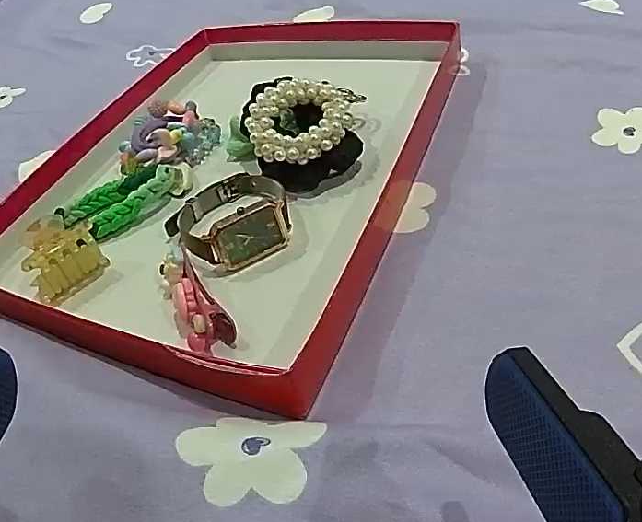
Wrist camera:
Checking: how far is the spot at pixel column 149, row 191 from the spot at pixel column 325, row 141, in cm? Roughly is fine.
10cm
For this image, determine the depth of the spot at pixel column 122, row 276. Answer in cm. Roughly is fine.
27cm
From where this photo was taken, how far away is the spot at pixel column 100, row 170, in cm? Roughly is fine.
34cm
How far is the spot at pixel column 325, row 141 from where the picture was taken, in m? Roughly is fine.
0.28m
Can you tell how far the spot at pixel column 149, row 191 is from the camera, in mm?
297mm
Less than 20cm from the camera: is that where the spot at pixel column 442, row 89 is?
no
